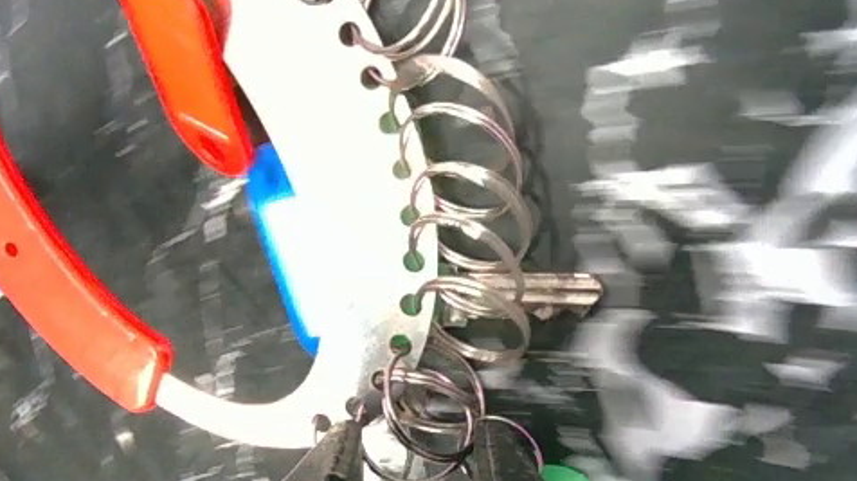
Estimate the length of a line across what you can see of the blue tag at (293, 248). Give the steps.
Real size ~ 3.6 cm
Edges: (259, 146), (318, 322)
Size in the image = sqrt((318 - 259)**2 + (322 - 146)**2) = 186 px
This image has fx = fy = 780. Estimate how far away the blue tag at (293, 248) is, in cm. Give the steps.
Distance from the camera = focal length * real size / size in the image = 780 * 3.6 / 186 = 15.1 cm
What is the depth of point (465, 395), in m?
0.15
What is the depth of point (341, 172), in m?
0.14
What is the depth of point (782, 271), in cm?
11.4
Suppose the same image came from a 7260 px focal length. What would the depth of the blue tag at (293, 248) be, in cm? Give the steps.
Distance from the camera = focal length * real size / size in the image = 7260 * 3.6 / 186 = 140.5 cm
